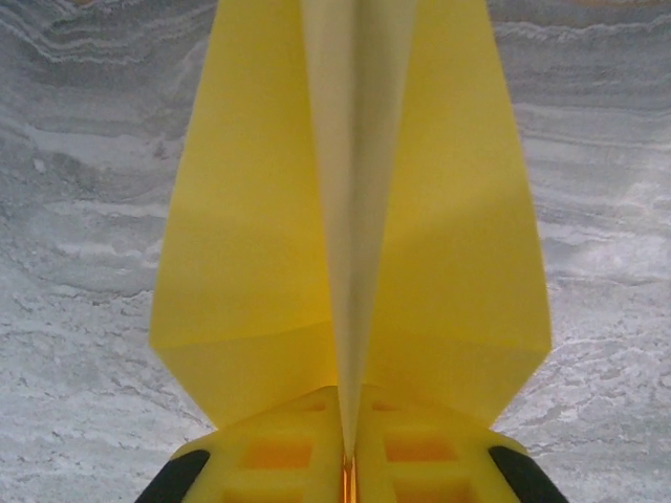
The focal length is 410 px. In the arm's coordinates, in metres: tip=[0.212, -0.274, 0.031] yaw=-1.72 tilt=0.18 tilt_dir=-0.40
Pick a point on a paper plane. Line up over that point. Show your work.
Paper plane: at (351, 210)
Spot straight below the gripper: (344, 377)
Error right in the picture ~ 0.002 m
Error up in the picture ~ 0.043 m
Picture right, in the arm's axes = (cos(yaw), sin(yaw)) = (cos(-1.72), sin(-1.72)) = (-0.149, -0.989)
Picture up, in the arm's axes = (-sin(yaw), cos(yaw)) = (0.989, -0.149)
Move = error right * picture right + error up * picture up = 0.002 * (-0.149, -0.989) + 0.043 * (0.989, -0.149) = (0.042, -0.008) m
Target = tip + move = (0.212, -0.274) + (0.042, -0.008) = (0.254, -0.282) m
Length of the move = sqrt(0.042**2 + (-0.008)**2) = 0.043 m
Already lined up (within 0.02 m)? 0.043 >= 0.02, so no
